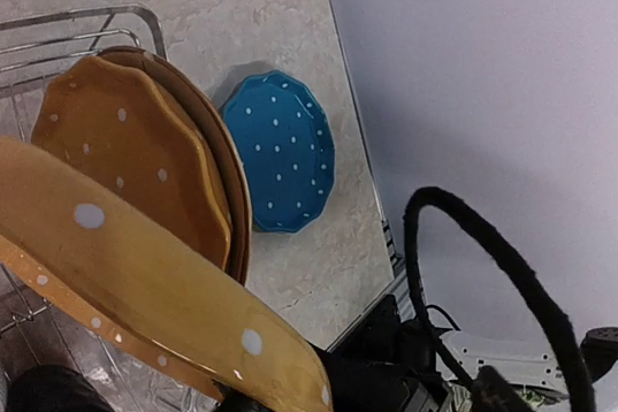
Prompt: How far does the blue plate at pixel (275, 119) sit to either side of the jaws?
A. right 110 mm
B. left 110 mm
Response: B

Prompt: how far do the fingers have to go forward to get to the blue plate
A. 247 mm
B. 419 mm
Response: B

Prompt: Give the up/down error between the gripper's forward axis and the dish rack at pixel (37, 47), measured in the wrist camera view.
A. up 82 mm
B. down 82 mm
Response: A

Prompt: Which side would I find the dish rack on relative to my fingers, left or right?
A. right
B. left
Response: B

